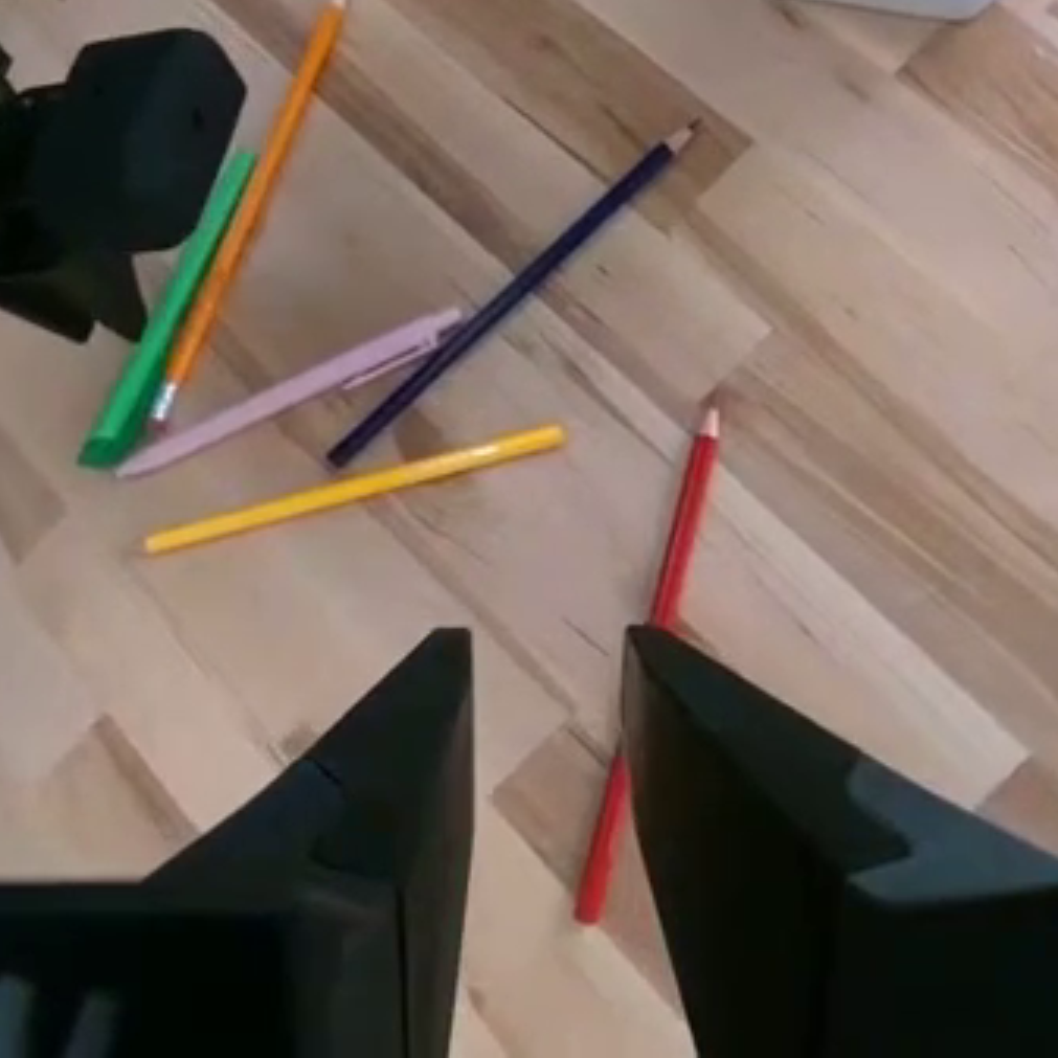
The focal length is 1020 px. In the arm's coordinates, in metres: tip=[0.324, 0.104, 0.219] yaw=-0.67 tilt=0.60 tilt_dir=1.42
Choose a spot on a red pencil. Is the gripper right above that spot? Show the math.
Red pencil: pixel (591, 890)
Going straight down, the gripper lands at: (726, 657)
Gap right in the picture ≈ -0.043 m
Gap up in the picture ≈ -0.073 m
Picture right, in the arm's axes = (cos(yaw), sin(yaw)) = (cos(-0.67), sin(-0.67)) = (0.784, -0.621)
Picture up, in the arm's axes = (-sin(yaw), cos(yaw)) = (0.621, 0.784)
Move = gap right · picture right + gap up · picture up = -0.043 · (0.784, -0.621) + (-0.073) · (0.621, 0.784) = (-0.079, -0.031) m
Target = tip + move = (0.324, 0.104) + (-0.079, -0.031) = (0.245, 0.073) m
Distance to move = √((-0.079)² + (-0.031)²) = 0.085 m
Lined up (within 0.02 m)? 0.085 ≥ 0.02, so no
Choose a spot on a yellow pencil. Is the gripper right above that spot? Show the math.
Yellow pencil: pixel (538, 441)
Going straight down, the gripper lands at: (726, 657)
Gap right in the picture ≈ -0.059 m
Gap up in the picture ≈ 0.073 m
Picture right, in the arm's axes = (cos(yaw), sin(yaw)) = (cos(-0.67), sin(-0.67)) = (0.784, -0.621)
Picture up, in the arm's axes = (-sin(yaw), cos(yaw)) = (0.621, 0.784)
Move = gap right · picture right + gap up · picture up = -0.059 · (0.784, -0.621) + 0.073 · (0.621, 0.784) = (-0.001, 0.094) m
Target = tip + move = (0.324, 0.104) + (-0.001, 0.094) = (0.323, 0.198) m
Distance to move = √((-0.001)² + 0.094²) = 0.094 m
Lined up (within 0.02 m)? 0.094 ≥ 0.02, so no
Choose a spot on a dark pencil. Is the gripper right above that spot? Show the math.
Dark pencil: pixel (663, 152)
Going straight down, the gripper lands at: (726, 657)
Gap right in the picture ≈ -0.014 m
Gap up in the picture ≈ 0.171 m
Picture right, in the arm's axes = (cos(yaw), sin(yaw)) = (cos(-0.67), sin(-0.67)) = (0.784, -0.621)
Picture up, in the arm's axes = (-sin(yaw), cos(yaw)) = (0.621, 0.784)
Move = gap right · picture right + gap up · picture up = -0.014 · (0.784, -0.621) + 0.171 · (0.621, 0.784) = (0.095, 0.143) m
Target = tip + move = (0.324, 0.104) + (0.095, 0.143) = (0.419, 0.247) m
Distance to move = √(0.095² + 0.143²) = 0.172 m
Lined up (within 0.02 m)? 0.172 ≥ 0.02, so no
